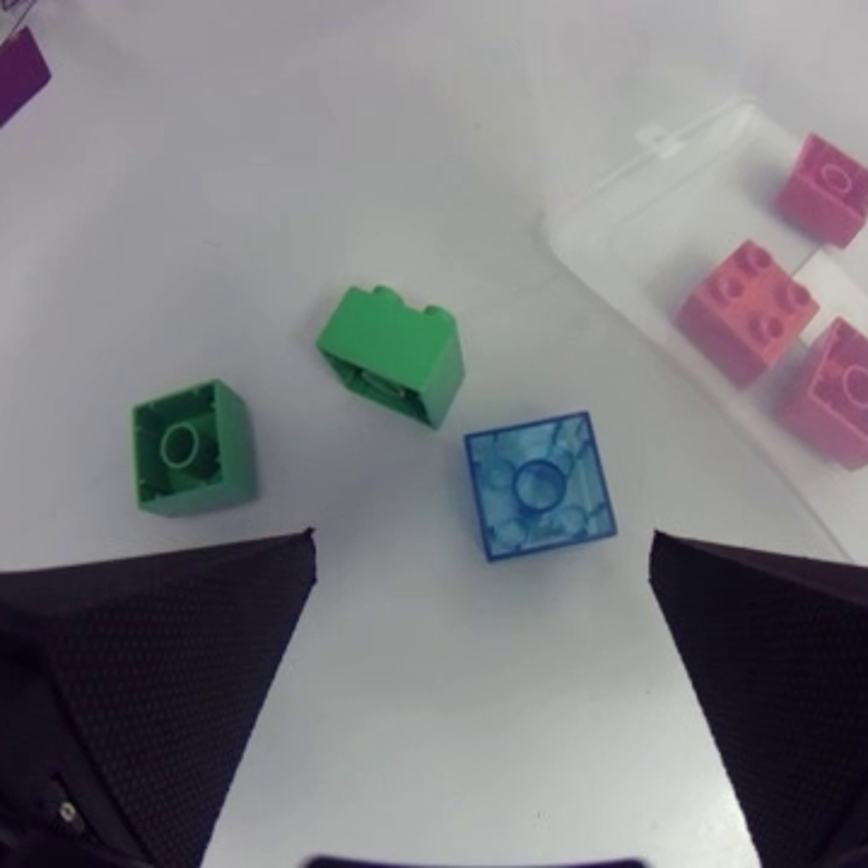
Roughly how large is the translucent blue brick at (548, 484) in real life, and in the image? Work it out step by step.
Physical size: about 3.1 cm
Edge pixels: (476, 498), (602, 474)
Size in pixels = sqrt((602 - 476)^2 + (498 - 474)^2) = 128 px
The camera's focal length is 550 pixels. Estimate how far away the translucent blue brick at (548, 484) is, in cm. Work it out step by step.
Depth = focal length * physical size / size in pixels = 550 * 3.1 / 128 = 13.3 cm
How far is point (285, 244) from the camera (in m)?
0.181
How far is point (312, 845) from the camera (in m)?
0.117
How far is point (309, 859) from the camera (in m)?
0.115
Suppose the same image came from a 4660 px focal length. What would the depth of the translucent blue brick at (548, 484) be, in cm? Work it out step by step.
Depth = focal length * physical size / size in pixels = 4660 * 3.1 / 128 = 112.9 cm
